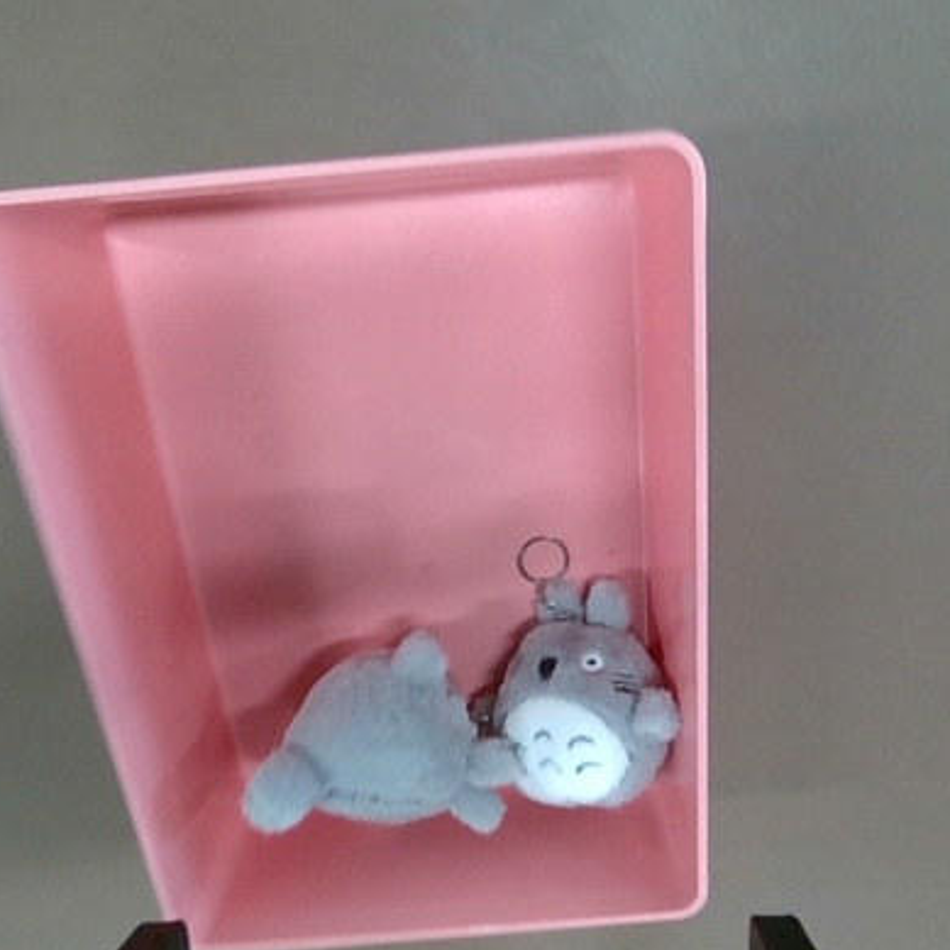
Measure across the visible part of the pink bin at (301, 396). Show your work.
Physical span ≈ 24.1 cm
Opposite edges: (57, 581), (704, 521)
Span in pixels = √((704 - 57)² + (581 - 521)²) = 650 px
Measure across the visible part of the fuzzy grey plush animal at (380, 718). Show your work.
Physical span ≈ 7.7 cm
Opposite edges: (380, 653), (380, 821)
Span in pixels = 821 - 653 = 168 px
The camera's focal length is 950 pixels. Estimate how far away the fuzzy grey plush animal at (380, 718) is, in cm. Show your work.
Depth = focal length · physical span / span in pixels = 950 · 7.7 / 168 = 43.5 cm
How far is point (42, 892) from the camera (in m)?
0.528
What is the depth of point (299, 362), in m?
0.409
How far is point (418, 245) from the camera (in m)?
0.389
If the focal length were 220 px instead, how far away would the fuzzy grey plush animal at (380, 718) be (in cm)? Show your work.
Depth = focal length · physical span / span in pixels = 220 · 7.7 / 168 = 10.1 cm
